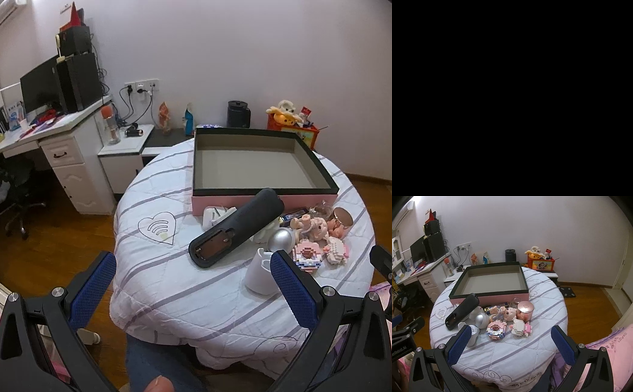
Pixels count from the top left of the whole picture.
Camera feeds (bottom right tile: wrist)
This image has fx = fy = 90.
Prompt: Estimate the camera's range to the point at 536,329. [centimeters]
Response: 24.6 centimeters.

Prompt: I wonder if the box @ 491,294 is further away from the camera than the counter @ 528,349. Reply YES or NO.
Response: YES.

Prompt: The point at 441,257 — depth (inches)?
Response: 37.0 inches.

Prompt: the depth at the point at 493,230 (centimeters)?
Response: 99.9 centimeters.

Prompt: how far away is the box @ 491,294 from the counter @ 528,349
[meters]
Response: 0.190 meters.

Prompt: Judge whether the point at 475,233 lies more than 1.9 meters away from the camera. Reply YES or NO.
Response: NO.

